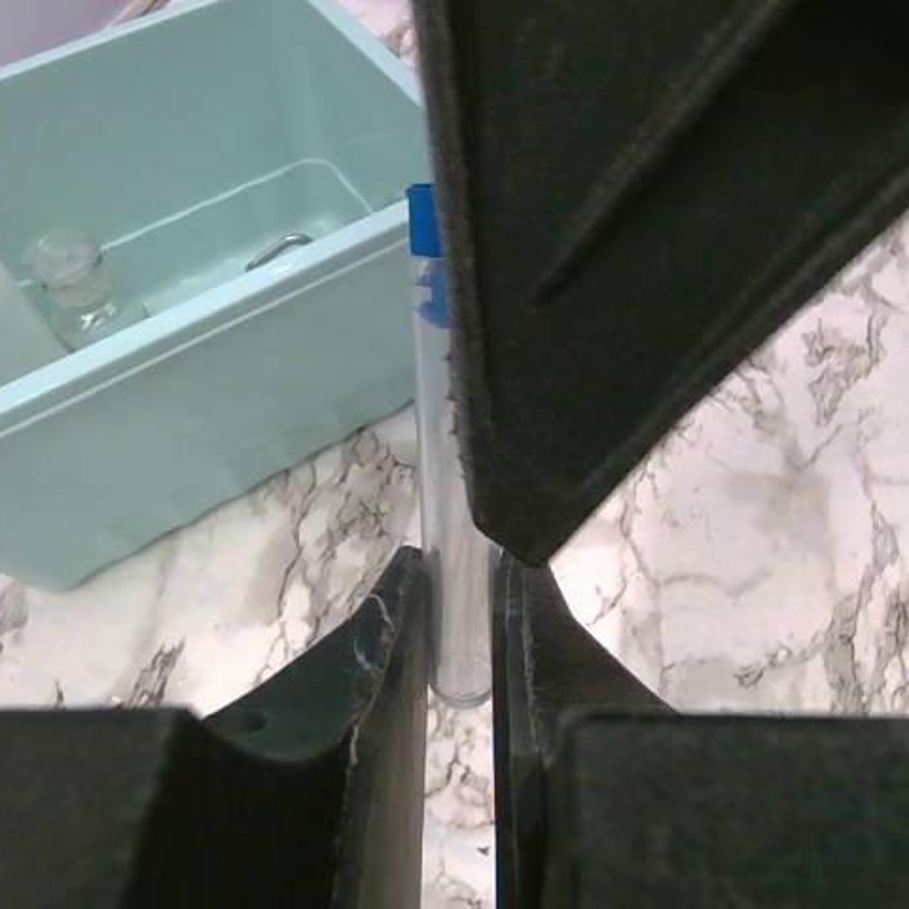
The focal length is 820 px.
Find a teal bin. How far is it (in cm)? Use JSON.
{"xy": [207, 133], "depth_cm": 46.0}
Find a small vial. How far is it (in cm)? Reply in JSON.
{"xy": [61, 254], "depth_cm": 39.8}
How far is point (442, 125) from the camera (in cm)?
9.2
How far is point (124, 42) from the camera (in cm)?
40.5
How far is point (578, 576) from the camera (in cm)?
39.5
